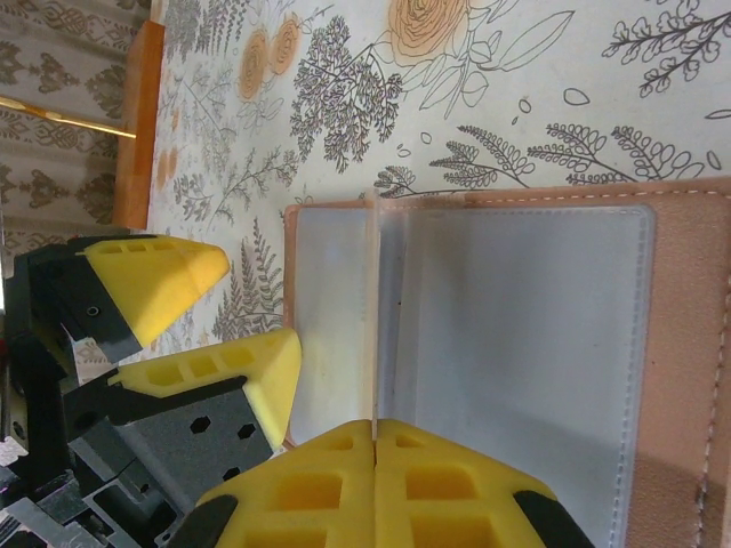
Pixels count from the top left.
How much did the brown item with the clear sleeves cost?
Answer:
I can't tell its price from the photo.
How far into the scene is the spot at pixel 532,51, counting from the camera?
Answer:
11cm.
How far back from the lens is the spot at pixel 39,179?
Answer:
55cm.
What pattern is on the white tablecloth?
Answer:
Flowers and leafy sprigs
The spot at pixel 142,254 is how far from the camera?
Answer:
21cm.
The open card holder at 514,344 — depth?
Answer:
10cm.
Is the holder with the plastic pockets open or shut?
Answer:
It is open, with its clear pockets showing.
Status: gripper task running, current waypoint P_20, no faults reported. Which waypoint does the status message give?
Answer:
The current waypoint is P_20.
